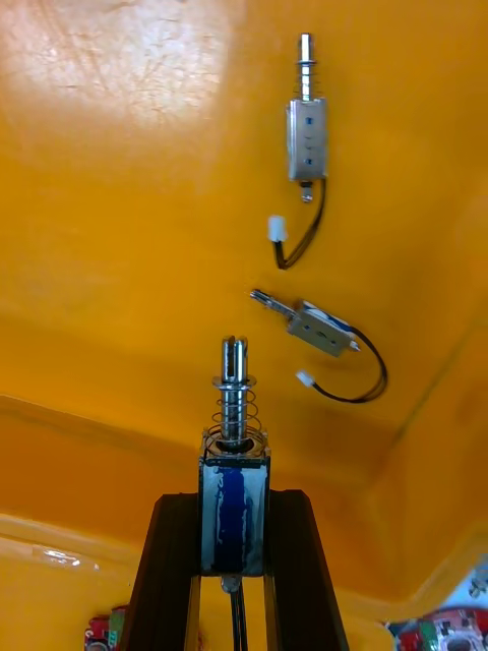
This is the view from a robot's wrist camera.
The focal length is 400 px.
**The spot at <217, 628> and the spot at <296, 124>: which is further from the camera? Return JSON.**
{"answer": "spot at <217, 628>"}

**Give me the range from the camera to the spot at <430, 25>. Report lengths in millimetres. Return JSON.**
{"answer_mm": 153}

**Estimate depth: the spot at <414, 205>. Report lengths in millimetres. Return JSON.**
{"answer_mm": 181}

